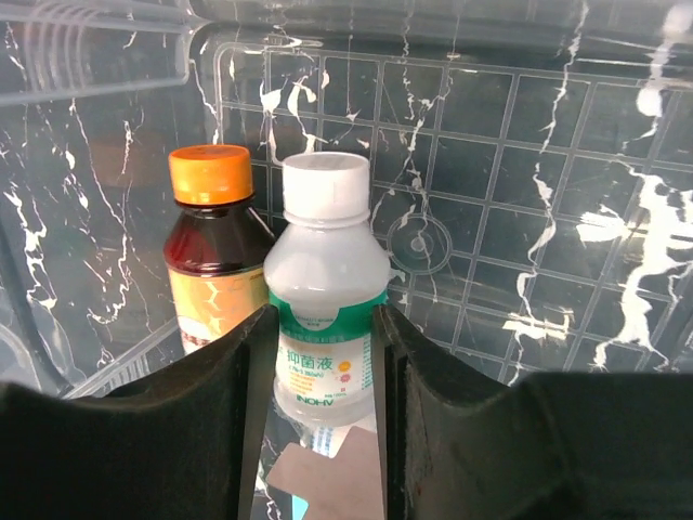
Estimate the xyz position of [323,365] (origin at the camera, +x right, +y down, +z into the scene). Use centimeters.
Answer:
(-0.8, 3.5, 14.9)

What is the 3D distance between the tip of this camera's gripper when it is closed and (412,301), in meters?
0.047

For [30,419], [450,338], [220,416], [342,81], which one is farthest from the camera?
[450,338]

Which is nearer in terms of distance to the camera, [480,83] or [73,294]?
[480,83]

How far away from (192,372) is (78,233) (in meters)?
0.200

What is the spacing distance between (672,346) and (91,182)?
0.268 m

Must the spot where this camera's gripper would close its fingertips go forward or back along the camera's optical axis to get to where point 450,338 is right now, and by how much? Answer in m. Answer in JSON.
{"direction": "forward", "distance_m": 0.032}

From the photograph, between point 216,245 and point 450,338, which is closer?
point 216,245

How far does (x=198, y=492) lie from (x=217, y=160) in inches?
4.27

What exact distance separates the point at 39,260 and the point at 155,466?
0.885ft

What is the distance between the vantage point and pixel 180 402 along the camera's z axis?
0.062 m

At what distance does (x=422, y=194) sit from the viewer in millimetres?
159

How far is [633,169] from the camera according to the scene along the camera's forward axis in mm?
132

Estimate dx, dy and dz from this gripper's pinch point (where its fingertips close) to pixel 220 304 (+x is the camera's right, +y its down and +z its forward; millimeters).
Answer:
(-41, -1, 14)

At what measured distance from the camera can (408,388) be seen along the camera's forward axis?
7.6 centimetres

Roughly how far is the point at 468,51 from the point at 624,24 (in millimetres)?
42

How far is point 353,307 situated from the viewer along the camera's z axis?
0.457 ft

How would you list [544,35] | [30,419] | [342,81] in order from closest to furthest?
[30,419], [544,35], [342,81]

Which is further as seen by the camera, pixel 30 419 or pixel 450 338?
pixel 450 338

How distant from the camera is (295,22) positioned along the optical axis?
0.149 metres

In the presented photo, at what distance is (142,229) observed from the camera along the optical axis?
0.721 ft

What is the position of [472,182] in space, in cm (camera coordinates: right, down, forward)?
(4.4, -2.9, 15.1)

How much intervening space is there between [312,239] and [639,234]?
108 mm

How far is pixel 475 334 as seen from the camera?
17.7 cm

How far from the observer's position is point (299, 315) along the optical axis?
140mm

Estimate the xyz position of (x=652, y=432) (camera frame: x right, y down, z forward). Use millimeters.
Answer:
(22, 12, 31)

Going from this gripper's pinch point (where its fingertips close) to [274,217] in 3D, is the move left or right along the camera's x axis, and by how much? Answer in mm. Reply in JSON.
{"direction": "left", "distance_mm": 24}
